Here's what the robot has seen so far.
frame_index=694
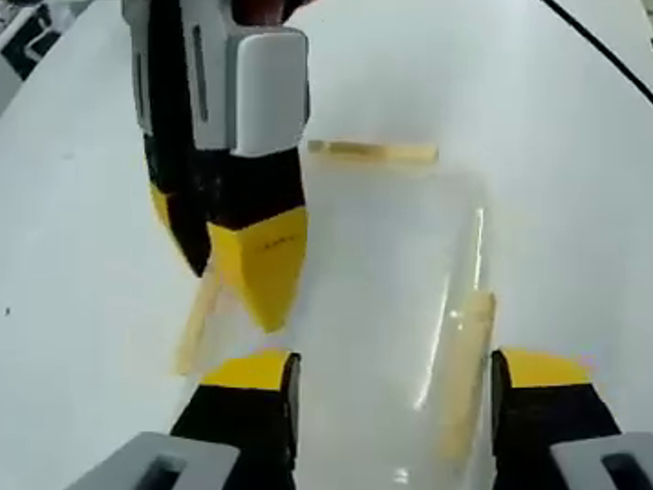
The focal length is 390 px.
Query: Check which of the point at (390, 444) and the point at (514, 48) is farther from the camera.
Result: The point at (514, 48) sits farther back.
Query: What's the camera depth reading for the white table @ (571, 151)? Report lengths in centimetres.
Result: It's 21.0 centimetres away.
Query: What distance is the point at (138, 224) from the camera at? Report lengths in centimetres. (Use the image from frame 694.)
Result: It's 31.3 centimetres away.
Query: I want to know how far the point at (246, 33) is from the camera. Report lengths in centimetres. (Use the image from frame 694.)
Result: Around 8.3 centimetres.
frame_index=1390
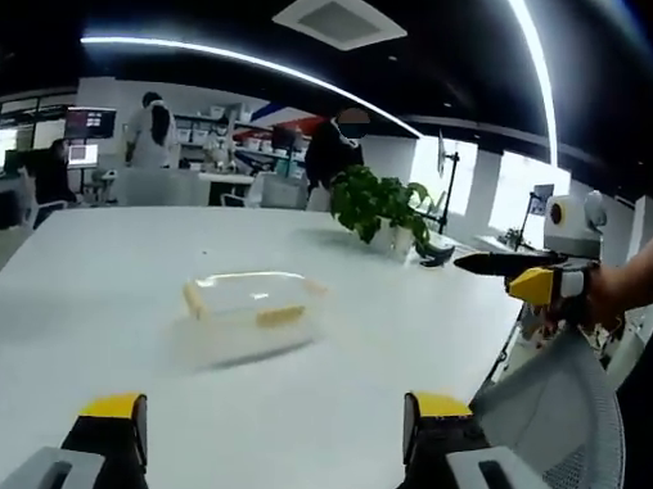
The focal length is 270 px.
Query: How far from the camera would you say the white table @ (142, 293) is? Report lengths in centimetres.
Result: The white table @ (142, 293) sits about 36.7 centimetres away.
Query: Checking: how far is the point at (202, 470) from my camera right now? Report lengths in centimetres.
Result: Close to 14.3 centimetres.
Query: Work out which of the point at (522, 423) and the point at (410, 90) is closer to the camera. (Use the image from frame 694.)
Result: The point at (522, 423) is nearer.
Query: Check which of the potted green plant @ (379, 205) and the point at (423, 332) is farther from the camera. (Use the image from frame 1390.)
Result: The potted green plant @ (379, 205) is deeper.
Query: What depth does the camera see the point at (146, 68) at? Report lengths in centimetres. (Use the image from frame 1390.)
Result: Looks like 362.4 centimetres.
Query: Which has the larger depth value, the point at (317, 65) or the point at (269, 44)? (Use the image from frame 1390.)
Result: The point at (317, 65) is farther.
